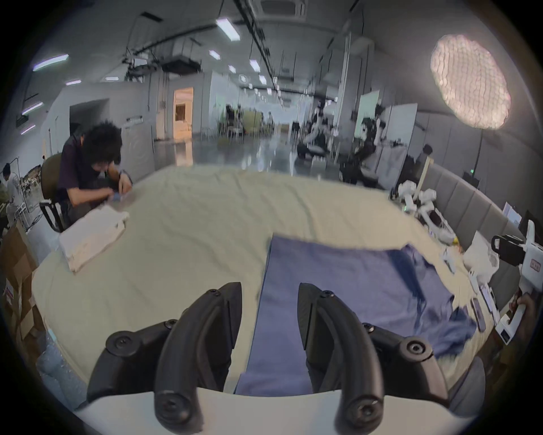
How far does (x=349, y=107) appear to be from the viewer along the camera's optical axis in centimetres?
426.6

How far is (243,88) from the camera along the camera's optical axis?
530.1cm

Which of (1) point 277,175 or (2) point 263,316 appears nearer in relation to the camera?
(2) point 263,316

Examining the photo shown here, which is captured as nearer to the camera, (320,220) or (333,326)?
(333,326)

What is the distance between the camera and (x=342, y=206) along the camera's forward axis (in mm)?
699

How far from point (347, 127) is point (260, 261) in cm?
593.1

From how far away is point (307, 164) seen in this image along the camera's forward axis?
136.11 inches

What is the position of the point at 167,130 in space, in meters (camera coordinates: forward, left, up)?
(5.353, 4.592, 3.830)

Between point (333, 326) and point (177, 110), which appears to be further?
point (177, 110)

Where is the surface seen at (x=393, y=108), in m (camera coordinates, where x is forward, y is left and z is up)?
(2.137, -2.488, 2.233)

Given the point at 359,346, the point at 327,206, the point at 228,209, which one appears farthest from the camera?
the point at 327,206

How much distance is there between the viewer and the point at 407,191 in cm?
77.4

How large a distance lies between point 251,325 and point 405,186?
1.110m

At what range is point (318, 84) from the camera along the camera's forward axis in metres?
4.996

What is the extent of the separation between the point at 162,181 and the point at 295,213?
718 mm

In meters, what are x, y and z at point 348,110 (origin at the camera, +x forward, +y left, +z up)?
(4.320, -2.649, 3.734)

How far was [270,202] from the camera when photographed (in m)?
0.633

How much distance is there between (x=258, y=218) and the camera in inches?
20.87

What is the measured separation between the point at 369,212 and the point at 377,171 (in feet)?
10.162

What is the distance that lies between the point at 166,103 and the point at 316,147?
6573 millimetres

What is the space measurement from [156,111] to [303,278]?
7730mm

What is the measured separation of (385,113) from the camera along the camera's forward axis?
248.2cm

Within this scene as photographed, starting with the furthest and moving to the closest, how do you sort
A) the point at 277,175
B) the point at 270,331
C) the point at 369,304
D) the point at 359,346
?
the point at 277,175, the point at 369,304, the point at 270,331, the point at 359,346
